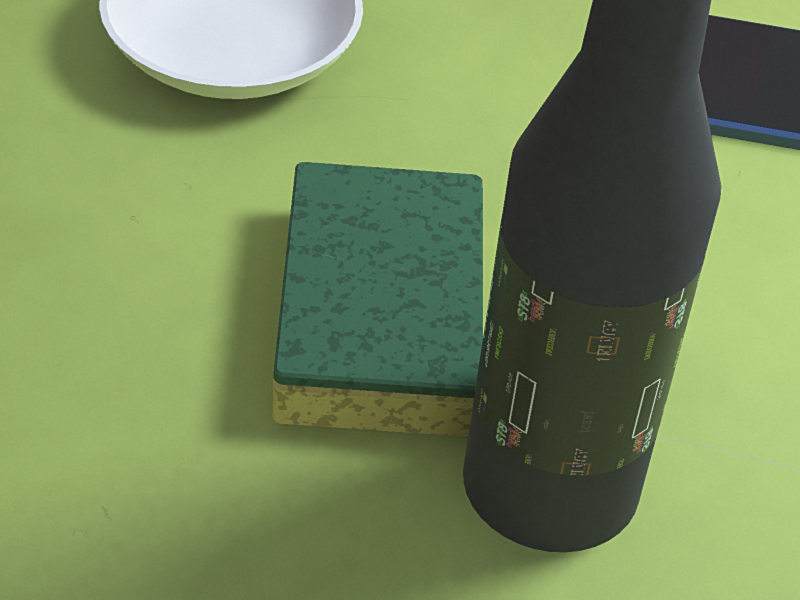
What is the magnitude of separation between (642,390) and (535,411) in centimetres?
3.3

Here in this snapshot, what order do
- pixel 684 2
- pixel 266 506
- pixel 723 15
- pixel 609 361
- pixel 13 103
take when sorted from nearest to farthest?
pixel 684 2 → pixel 609 361 → pixel 266 506 → pixel 13 103 → pixel 723 15

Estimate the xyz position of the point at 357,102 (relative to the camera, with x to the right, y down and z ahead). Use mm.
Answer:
(-17, -80, 746)

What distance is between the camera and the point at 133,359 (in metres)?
0.64

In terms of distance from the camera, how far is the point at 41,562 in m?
0.58

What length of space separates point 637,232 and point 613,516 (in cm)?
13.0

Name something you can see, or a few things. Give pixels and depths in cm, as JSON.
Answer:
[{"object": "bowl", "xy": [232, 41], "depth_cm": 76.1}]

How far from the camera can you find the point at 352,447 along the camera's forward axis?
619mm

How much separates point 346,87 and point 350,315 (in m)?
0.16

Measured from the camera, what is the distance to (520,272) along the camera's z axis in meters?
0.52

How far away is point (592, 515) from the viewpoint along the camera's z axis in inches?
22.95

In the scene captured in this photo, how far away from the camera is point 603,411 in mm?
545

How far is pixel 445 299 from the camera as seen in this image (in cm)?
63.3

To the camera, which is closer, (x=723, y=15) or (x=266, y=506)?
(x=266, y=506)

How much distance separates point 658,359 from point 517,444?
0.06 meters

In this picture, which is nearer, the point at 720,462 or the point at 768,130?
the point at 720,462

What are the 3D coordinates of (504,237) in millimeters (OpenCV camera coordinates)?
(30, -18, 527)

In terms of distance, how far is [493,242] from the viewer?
2.277 ft
